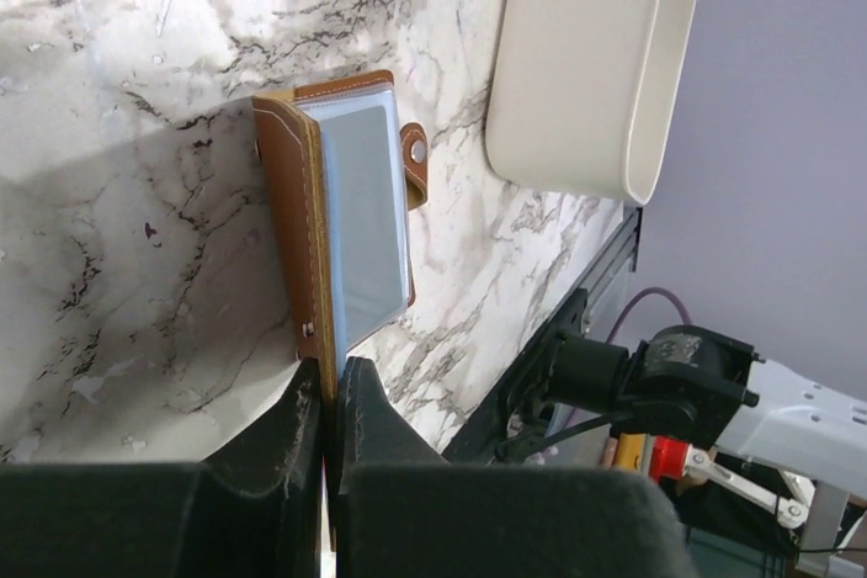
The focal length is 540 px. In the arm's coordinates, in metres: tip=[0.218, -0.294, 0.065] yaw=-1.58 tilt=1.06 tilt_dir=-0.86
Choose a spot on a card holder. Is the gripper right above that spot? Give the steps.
Card holder: at (315, 179)
Where the gripper would land: (217, 334)
Error right in the picture ≈ -0.025 m (measured in the arm's xy plane; from this camera angle, the point appears right of the landing spot)
Error up in the picture ≈ 0.054 m
Picture right, in the arm's axes = (cos(yaw), sin(yaw)) = (cos(-1.58), sin(-1.58)) = (-0.009, -1.000)
Picture up, in the arm's axes = (-sin(yaw), cos(yaw)) = (1.000, -0.009)
Move = error right × picture right + error up × picture up = -0.025 × (-0.009, -1.000) + 0.054 × (1.000, -0.009) = (0.054, 0.025) m
Goal = tip + move = (0.218, -0.294) + (0.054, 0.025) = (0.272, -0.269) m
Distance to move = √(0.054² + 0.025²) = 0.060 m
Lined up (within 0.02 m)? 0.060 ≥ 0.02, so no
